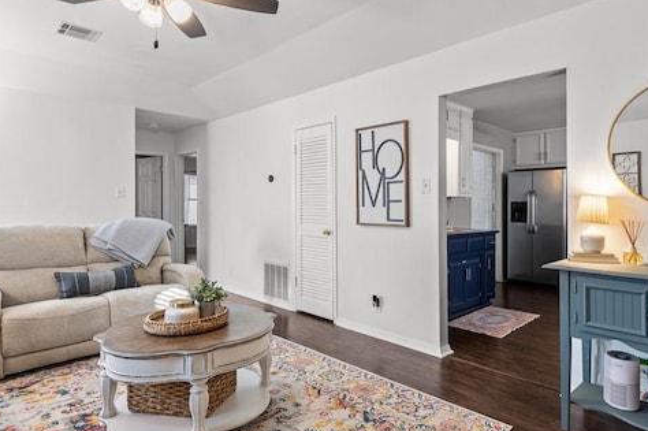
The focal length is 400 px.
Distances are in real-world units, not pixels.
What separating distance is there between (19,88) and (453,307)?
5.15 m

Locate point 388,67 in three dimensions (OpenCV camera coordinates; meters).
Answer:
(0.60, -1.33, 3.55)

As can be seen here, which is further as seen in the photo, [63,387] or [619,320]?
[63,387]

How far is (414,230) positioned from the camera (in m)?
3.39

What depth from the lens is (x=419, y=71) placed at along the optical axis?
10.8ft

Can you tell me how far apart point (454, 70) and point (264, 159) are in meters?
2.73

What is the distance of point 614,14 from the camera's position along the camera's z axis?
7.20 feet

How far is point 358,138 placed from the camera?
3855 mm

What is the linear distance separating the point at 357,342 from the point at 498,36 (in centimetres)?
273

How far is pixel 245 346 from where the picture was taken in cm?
215

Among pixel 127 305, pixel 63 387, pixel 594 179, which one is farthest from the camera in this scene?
pixel 127 305

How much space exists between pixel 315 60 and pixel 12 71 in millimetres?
3061

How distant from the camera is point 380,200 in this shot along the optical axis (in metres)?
3.67

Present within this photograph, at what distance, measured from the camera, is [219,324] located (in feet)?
7.51

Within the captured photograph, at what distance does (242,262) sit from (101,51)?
9.39 ft

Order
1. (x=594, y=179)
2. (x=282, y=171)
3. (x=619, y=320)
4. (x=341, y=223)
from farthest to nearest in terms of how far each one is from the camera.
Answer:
(x=282, y=171) > (x=341, y=223) > (x=594, y=179) > (x=619, y=320)

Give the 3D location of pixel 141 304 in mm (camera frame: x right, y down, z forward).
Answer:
(-1513, 745, 3499)

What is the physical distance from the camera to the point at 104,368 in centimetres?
217

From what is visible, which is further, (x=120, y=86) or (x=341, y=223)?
(x=120, y=86)

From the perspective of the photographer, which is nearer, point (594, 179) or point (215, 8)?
point (594, 179)

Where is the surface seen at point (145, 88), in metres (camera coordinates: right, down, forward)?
(-2.12, -1.53, 4.98)

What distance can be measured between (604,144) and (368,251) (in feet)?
7.02

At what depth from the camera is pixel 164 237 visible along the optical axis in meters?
4.22
